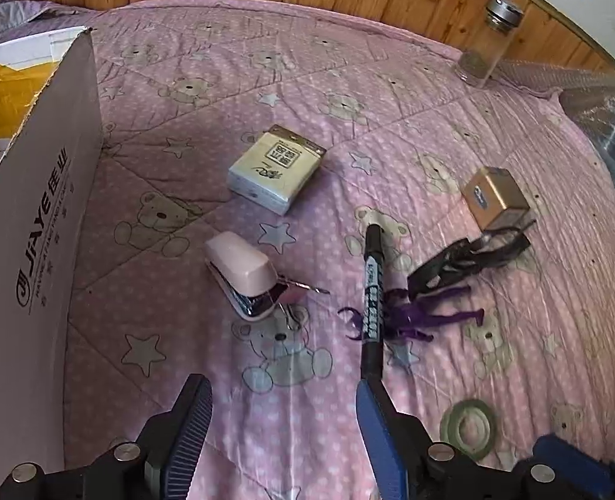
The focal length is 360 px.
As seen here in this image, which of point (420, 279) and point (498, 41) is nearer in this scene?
point (420, 279)

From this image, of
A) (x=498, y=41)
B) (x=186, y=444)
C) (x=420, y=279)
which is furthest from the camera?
(x=498, y=41)

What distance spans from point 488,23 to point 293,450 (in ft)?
2.25

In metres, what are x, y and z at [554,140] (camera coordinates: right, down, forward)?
(0.492, -0.231, 0.570)

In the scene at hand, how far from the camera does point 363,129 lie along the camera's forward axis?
0.38m

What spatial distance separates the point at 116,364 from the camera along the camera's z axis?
0.632 feet

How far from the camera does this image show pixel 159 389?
19.2 centimetres

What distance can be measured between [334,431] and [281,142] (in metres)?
0.23

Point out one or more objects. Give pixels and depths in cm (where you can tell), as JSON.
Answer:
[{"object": "glass jar", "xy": [489, 43]}, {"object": "black marker", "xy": [371, 296], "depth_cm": 23.9}, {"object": "gold cube", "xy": [493, 198], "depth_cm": 32.0}, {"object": "white card pack", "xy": [272, 167], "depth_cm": 27.9}, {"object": "open white cardboard box", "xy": [9, 266], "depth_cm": 12.0}, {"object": "green tape roll", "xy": [469, 428], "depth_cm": 22.2}]

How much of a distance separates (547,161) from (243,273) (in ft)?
1.81

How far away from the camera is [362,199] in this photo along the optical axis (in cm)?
31.9

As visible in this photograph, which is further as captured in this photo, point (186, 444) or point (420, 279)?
point (420, 279)

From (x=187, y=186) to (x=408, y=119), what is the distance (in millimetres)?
288

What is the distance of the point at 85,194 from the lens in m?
0.24

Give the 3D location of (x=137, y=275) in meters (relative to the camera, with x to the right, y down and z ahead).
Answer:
(-0.117, 0.016, 0.229)

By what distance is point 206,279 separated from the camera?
0.24 meters

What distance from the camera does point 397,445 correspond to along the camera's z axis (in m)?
0.08

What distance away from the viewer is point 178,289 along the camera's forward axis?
230 millimetres
